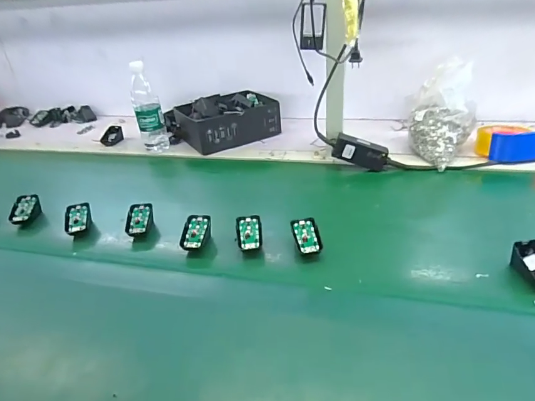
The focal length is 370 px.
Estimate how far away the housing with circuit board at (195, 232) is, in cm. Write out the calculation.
Edges: (195, 214), (195, 250)
Physical span ≈ 6.3 cm
Span in pixels = 250 − 214 = 36 px
Depth = focal length × physical span ÷ span in pixels = 370 × 6.3 ÷ 36 = 64.8 cm
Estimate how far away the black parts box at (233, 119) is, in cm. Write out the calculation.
Edges: (178, 133), (279, 105)
Physical span ≈ 28.4 cm
Span in pixels = √((279 − 178)² + (133 − 105)²) = 105 px
Depth = focal length × physical span ÷ span in pixels = 370 × 28.4 ÷ 105 = 100.1 cm
